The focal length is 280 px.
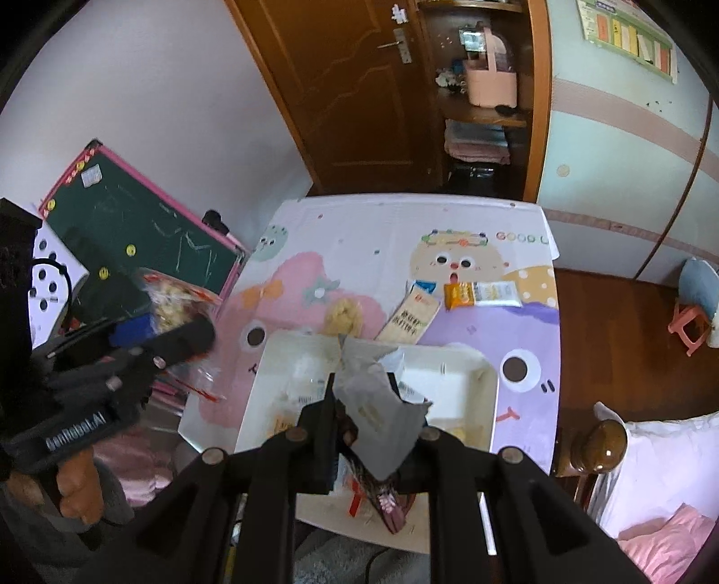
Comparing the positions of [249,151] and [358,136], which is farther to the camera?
[358,136]

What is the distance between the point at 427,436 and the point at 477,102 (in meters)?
1.035

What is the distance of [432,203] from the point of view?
1.801 ft

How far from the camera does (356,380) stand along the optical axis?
115 millimetres

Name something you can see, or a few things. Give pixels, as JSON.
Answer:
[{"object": "silver-and-brown wrapper", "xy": [382, 418]}]

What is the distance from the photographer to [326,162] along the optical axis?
158.0cm

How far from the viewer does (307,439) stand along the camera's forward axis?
8.2cm

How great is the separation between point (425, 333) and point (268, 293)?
1.062 feet

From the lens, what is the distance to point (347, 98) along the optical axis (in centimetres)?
112.9

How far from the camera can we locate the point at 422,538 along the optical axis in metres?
0.233

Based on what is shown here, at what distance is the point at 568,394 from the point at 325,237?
1.061 m

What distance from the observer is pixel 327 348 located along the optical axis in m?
0.390

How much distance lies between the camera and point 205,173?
93.9 centimetres

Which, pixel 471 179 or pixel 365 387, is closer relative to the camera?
pixel 365 387

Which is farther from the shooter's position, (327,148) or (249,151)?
(327,148)

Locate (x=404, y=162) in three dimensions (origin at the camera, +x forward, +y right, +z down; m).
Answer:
(1.427, 0.260, -0.859)

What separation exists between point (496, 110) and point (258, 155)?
1148 millimetres

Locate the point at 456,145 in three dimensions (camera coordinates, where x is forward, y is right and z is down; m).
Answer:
(0.956, 0.405, -0.693)
